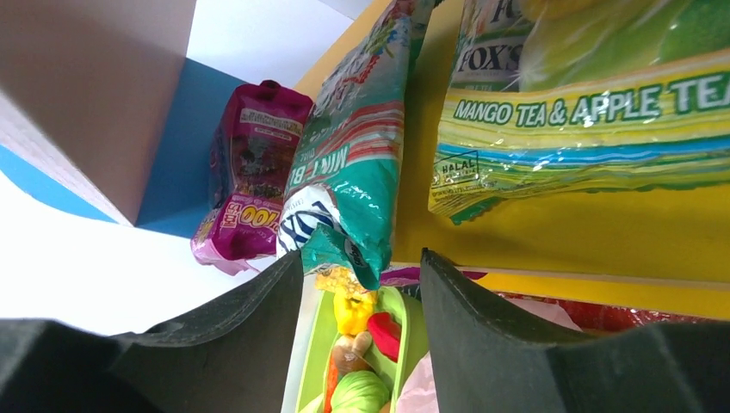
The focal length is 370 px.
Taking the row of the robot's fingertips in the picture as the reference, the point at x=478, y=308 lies below it.
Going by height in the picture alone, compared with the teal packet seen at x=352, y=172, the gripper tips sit lower.
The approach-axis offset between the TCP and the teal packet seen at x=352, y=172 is 19 mm.
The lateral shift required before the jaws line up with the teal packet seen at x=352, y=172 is 3 mm left.
